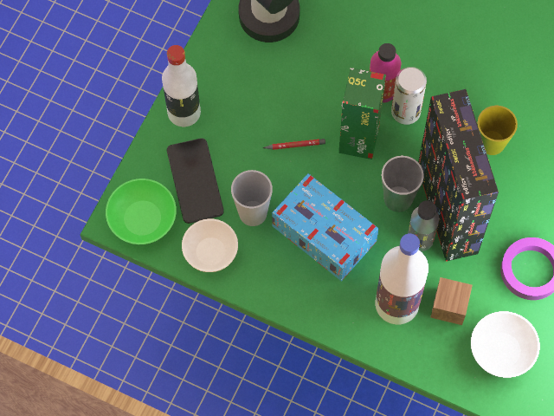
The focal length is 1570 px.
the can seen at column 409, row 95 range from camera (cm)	271
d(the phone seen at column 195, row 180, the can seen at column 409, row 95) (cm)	41
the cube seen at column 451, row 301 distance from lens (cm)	264
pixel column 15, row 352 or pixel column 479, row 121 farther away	pixel column 479, row 121
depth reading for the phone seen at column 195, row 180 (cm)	278
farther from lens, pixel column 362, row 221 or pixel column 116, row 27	pixel column 116, row 27
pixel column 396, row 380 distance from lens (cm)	266
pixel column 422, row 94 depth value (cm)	273
